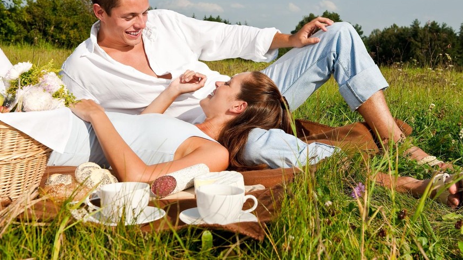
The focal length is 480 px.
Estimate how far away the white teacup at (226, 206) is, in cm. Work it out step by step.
Edges: (196, 204), (258, 204)
Real size ≈ 27.5 cm
Size in pixels = 258 - 196 = 62 px
Depth = focal length * real size / size in pixels = 480 * 27.5 / 62 = 212.9 cm
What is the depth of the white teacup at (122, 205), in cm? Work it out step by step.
Edges: (95, 194), (149, 194)
Real size ≈ 24.5 cm
Size in pixels = 149 - 95 = 54 px
Depth = focal length * real size / size in pixels = 480 * 24.5 / 54 = 217.8 cm
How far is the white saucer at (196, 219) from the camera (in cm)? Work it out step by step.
Edges: (179, 215), (256, 216)
Real size ≈ 36.0 cm
Size in pixels = sqrt((256 - 179)^2 + (216 - 215)^2) = 77 px
Depth = focal length * real size / size in pixels = 480 * 36.0 / 77 = 224.4 cm
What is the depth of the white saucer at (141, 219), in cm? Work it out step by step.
Edges: (85, 220), (165, 213)
Real size ≈ 36.4 cm
Size in pixels = sqrt((165 - 85)^2 + (220 - 213)^2) = 80 px
Depth = focal length * real size / size in pixels = 480 * 36.4 / 80 = 218.4 cm
